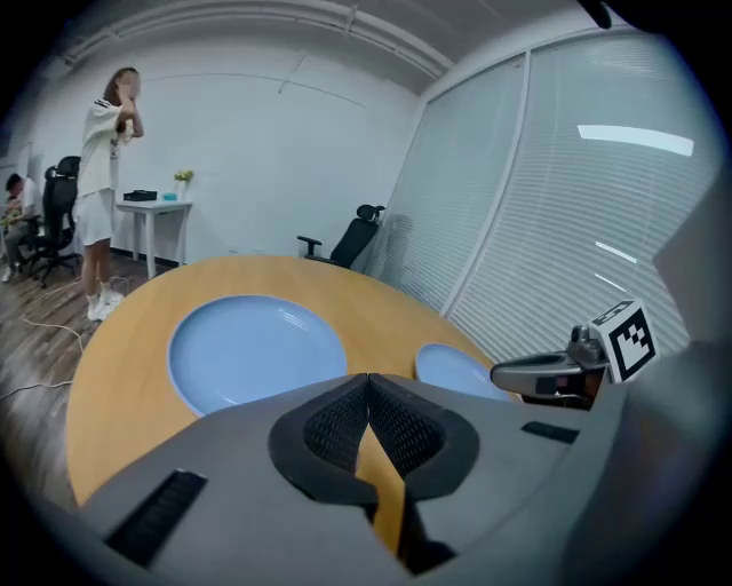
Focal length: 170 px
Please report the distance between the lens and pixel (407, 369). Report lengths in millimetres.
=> approximately 351 millimetres
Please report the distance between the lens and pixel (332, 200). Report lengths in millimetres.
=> approximately 1693 millimetres
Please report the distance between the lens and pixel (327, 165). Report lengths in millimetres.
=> approximately 1523 millimetres
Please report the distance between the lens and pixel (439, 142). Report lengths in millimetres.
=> approximately 1025 millimetres
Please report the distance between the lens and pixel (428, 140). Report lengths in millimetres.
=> approximately 1161 millimetres
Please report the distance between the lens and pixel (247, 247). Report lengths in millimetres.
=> approximately 1634 millimetres
